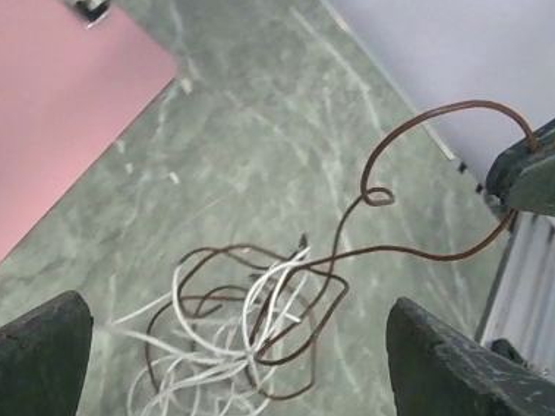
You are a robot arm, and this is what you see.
Which of the spot at <407, 180> and the spot at <333, 343> is the camera farther from? the spot at <407, 180>
Depth of the spot at <478, 52> from the viewer, in centimeters? 61.2 cm
How far would I have to move to get from the spot at <478, 52> to the spot at <407, 180> in a straight line, in centimeters? 15.2 cm
